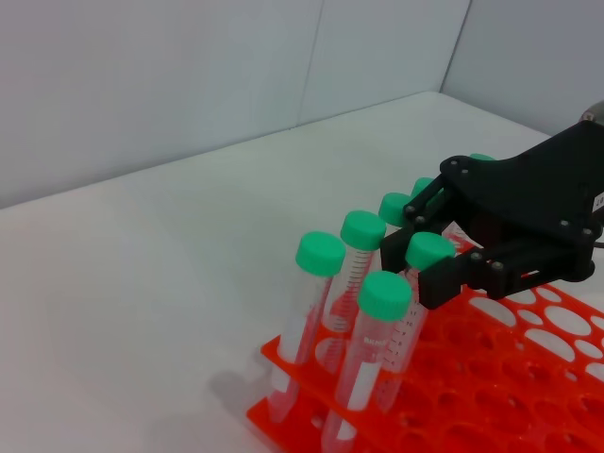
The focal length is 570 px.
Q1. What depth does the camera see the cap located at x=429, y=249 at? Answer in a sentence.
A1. Looking through the camera, the cap located at x=429, y=249 is about 10.0 inches away.

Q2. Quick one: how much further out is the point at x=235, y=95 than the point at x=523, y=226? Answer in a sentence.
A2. Along the depth axis, the point at x=235, y=95 lies beyond the point at x=523, y=226 by 12.6 inches.

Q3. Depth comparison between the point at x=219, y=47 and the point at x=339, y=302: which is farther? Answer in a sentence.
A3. Ranking the point at x=219, y=47 and the point at x=339, y=302 by depth, the farther comes out as the point at x=219, y=47.

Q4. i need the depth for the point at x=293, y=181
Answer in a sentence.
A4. The camera is separated from the point at x=293, y=181 by 21.9 inches.

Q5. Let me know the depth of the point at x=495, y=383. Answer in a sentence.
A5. Seen from the camera, the point at x=495, y=383 lies at a depth of 12.2 inches.

